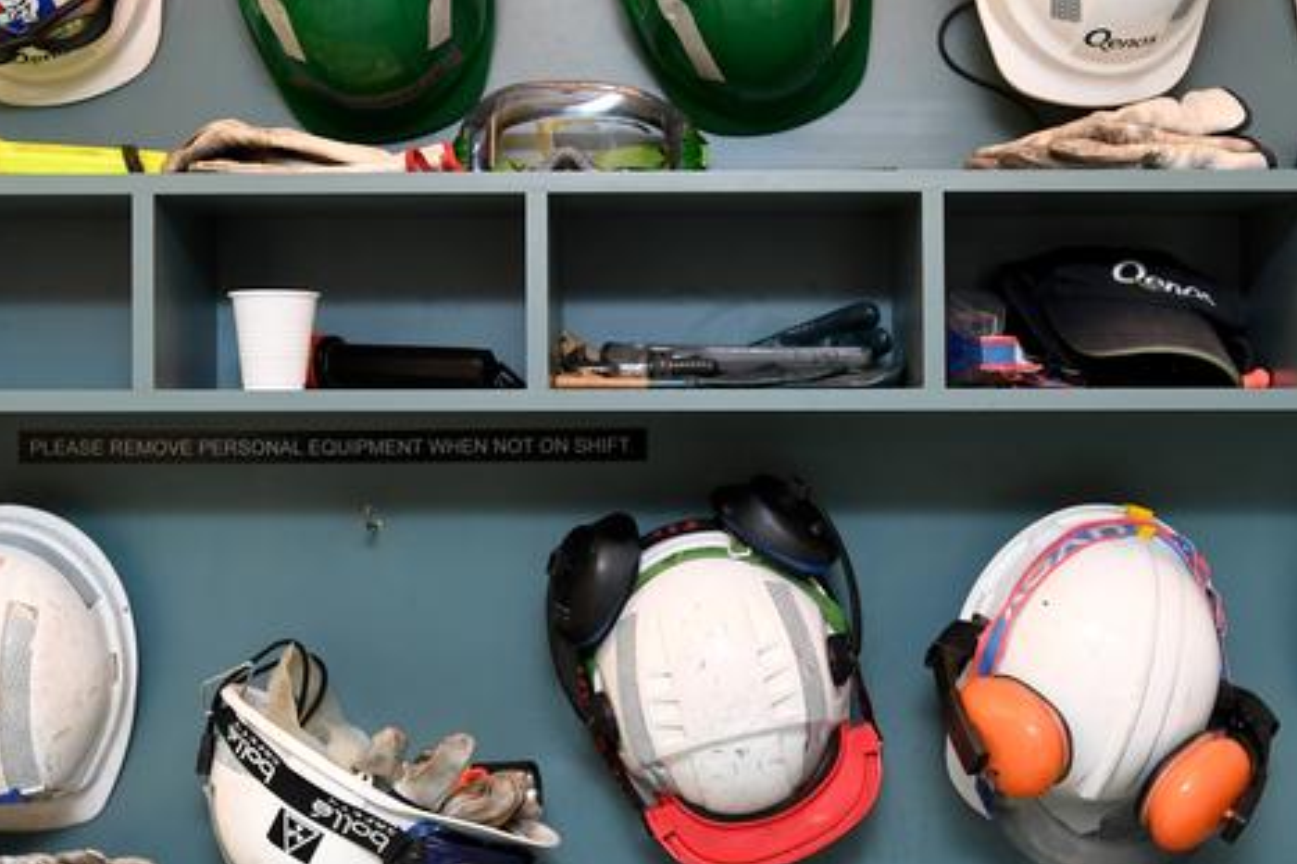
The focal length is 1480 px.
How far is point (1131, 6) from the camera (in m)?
1.255
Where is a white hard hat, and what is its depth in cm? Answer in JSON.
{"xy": [4, 670], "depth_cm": 122.7}
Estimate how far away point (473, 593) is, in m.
1.365
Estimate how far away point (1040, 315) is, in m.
1.273
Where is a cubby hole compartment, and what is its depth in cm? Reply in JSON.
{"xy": [348, 273], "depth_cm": 136.5}
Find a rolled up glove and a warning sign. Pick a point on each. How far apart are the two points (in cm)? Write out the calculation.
Rolled up glove: pixel (1140, 137), depth ~ 120.8 cm
Warning sign: pixel (337, 445), depth ~ 136.4 cm
Gap across the image ~ 73.4 cm
Depth gap = 136.4 - 120.8 = 15.6 cm
Straight-line distance = sqrt(gap across the image**2 + depth gap**2) = sqrt(73.4**2 + 15.6**2) = 75.0 cm
